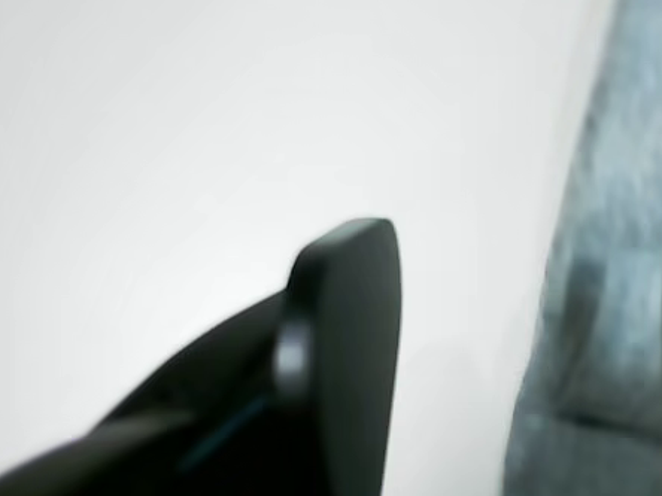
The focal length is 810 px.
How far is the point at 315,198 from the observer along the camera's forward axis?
216mm

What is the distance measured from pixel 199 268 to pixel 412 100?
0.069 meters

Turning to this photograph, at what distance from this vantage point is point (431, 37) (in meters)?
0.213

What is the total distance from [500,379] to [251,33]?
0.110m

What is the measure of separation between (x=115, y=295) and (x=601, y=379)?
4.91 inches

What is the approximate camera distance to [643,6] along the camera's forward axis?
0.197 meters

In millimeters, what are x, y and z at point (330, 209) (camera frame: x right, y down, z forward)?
(1, -10, 215)

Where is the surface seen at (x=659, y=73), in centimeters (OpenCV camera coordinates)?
(8.1, -4.5, 19.3)

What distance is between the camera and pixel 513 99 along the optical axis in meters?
0.204

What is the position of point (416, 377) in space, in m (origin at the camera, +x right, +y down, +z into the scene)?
(0.021, 0.032, 0.202)

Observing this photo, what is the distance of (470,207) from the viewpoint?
0.669 ft

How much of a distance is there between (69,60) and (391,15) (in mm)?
86

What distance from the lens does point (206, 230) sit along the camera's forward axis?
0.224 metres

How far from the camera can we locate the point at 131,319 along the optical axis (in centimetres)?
22.6

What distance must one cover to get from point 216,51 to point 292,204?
0.046 meters

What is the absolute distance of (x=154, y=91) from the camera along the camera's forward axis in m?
0.234

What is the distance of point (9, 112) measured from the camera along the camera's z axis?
9.69 inches

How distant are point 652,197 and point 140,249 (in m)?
0.130
